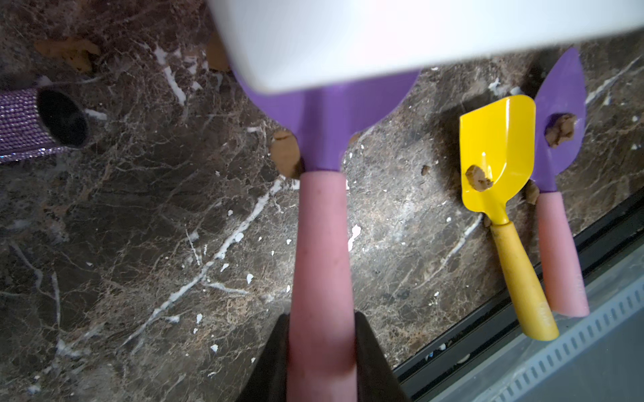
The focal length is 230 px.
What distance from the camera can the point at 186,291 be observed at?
0.19 metres

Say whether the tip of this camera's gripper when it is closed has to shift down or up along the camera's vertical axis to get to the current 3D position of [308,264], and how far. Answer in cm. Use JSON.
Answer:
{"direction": "up", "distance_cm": 2.9}

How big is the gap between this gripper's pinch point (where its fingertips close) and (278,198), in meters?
0.11

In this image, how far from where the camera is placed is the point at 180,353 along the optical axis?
199 millimetres

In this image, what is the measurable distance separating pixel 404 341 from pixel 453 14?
8.4cm

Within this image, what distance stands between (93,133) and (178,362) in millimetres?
190

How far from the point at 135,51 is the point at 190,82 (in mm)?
40

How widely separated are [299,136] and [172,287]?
0.18m

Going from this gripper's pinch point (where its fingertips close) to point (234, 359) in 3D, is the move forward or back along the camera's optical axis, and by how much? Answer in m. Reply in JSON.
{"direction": "back", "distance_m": 0.025}

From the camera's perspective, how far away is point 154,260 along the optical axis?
7.24 inches

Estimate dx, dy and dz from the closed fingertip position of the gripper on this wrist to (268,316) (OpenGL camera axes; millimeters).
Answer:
(-43, -52, -109)

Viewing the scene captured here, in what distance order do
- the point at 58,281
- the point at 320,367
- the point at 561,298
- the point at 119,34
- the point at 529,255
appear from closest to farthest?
the point at 320,367 → the point at 119,34 → the point at 58,281 → the point at 561,298 → the point at 529,255

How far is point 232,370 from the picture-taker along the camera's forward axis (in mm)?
68

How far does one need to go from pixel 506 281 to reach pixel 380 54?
0.26 metres

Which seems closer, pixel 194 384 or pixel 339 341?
pixel 339 341

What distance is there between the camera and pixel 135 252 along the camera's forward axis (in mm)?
181

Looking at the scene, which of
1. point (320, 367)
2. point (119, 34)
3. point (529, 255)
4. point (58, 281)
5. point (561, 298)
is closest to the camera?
point (320, 367)

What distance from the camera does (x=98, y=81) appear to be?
159mm

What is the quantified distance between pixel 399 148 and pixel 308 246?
0.497 ft

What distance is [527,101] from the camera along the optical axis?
0.583 feet

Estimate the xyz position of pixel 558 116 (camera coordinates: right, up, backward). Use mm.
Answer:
(221, 67, -205)

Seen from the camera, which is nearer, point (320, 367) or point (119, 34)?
point (320, 367)

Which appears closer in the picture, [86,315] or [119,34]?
[119,34]

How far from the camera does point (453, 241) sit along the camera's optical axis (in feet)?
0.71

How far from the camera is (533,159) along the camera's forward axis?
0.19 meters

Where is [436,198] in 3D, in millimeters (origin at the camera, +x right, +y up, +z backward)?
(111, -3, -208)

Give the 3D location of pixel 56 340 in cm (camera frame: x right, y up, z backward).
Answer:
(-21.2, -11.2, -18.4)
